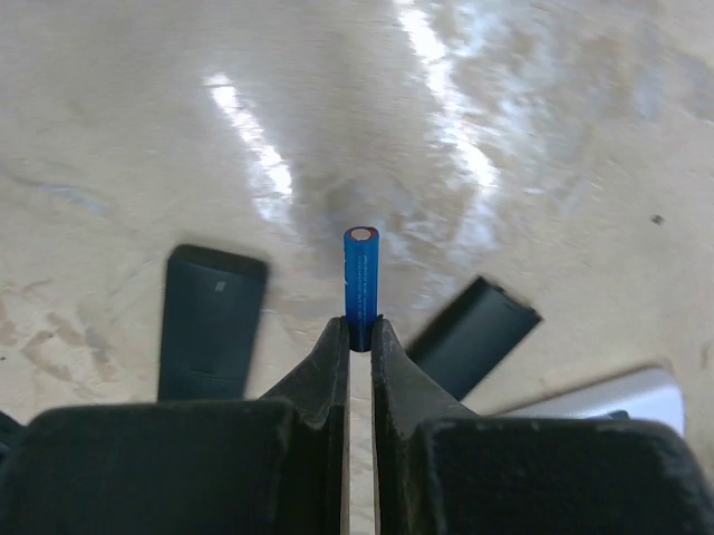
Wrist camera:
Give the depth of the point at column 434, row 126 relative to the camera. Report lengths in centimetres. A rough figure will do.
It's about 15 cm away.
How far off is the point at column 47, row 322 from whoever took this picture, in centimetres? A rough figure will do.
Approximately 19 cm.
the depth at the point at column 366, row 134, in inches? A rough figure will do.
Around 6 in.
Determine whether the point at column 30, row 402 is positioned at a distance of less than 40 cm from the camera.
yes
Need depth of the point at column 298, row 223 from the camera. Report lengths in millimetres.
166 mm, roughly.
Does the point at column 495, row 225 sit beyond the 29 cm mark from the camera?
no
